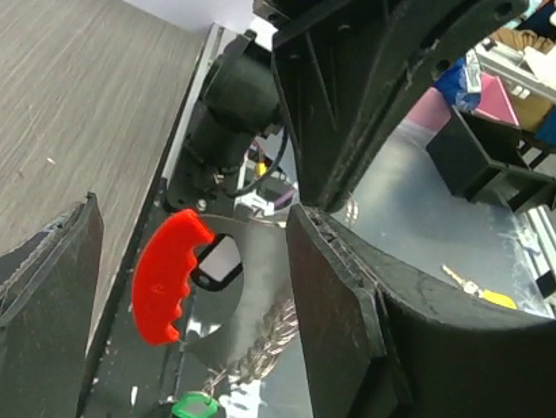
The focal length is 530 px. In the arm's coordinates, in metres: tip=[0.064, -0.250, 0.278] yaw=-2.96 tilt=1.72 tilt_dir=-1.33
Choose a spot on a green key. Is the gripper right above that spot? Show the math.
Green key: pixel (194, 407)
Spot straight below the gripper: below the picture
Gap right in the picture ≈ 0.098 m
Gap up in the picture ≈ 0.060 m
Picture right, in the arm's axes = (cos(yaw), sin(yaw)) = (cos(-2.96), sin(-2.96)) = (-0.984, -0.181)
Picture up, in the arm's axes = (-sin(yaw), cos(yaw)) = (0.181, -0.984)
Move = gap right × picture right + gap up × picture up = 0.098 × (-0.984, -0.181) + 0.060 × (0.181, -0.984) = (-0.086, -0.077) m
New position = tip + move = (0.064, -0.250) + (-0.086, -0.077) = (-0.022, -0.327) m
Length of the move = √((-0.086)² + (-0.077)²) = 0.115 m
Lined up (within 0.02 m)? 0.115 ≥ 0.02, so no
